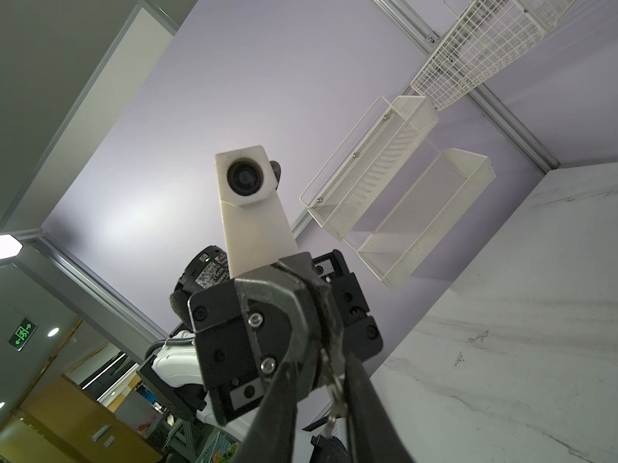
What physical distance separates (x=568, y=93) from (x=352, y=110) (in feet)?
1.415

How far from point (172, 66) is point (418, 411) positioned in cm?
91.3

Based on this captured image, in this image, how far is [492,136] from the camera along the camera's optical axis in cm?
65.8

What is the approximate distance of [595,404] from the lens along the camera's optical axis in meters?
0.300

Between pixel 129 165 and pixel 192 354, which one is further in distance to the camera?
pixel 129 165

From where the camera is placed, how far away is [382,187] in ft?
1.847

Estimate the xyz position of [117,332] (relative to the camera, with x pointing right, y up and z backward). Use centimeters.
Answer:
(-56.3, -27.6, -79.4)

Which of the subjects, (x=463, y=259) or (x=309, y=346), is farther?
(x=463, y=259)

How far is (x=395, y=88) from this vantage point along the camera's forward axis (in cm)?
63.9

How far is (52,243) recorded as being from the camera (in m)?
0.729

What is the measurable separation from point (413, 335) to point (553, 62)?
0.608 m

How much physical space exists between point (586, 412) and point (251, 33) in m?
0.877

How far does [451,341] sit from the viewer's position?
1.776ft

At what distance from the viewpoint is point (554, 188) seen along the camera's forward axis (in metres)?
0.570

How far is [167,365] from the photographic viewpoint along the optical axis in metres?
0.395

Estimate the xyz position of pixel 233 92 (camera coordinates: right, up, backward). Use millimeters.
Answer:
(-189, 332, -656)

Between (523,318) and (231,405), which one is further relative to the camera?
(523,318)
